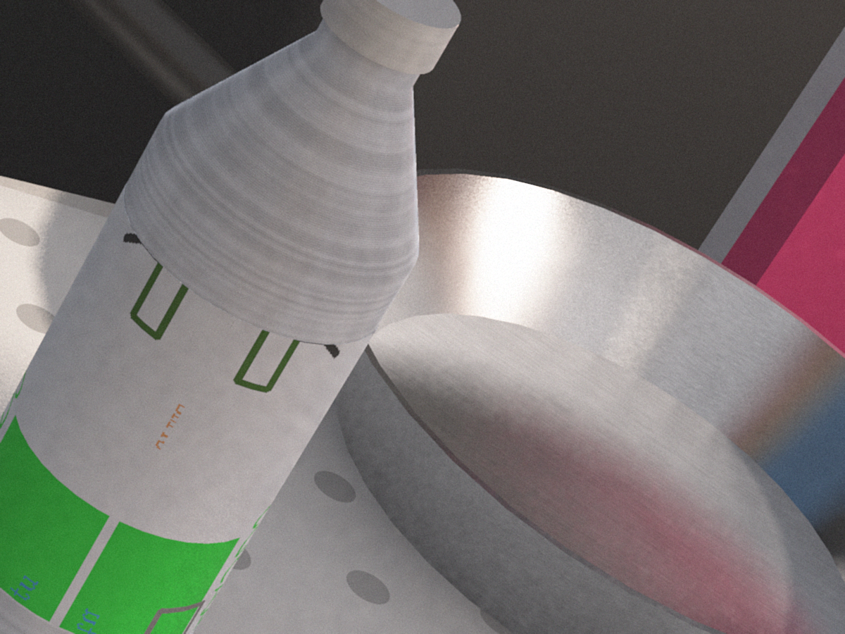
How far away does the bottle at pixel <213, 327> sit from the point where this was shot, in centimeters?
67.0
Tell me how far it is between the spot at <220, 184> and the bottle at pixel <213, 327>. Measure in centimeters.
3.4
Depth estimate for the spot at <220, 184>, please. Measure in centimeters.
66.2
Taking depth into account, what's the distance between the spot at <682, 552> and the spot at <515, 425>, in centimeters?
6.8
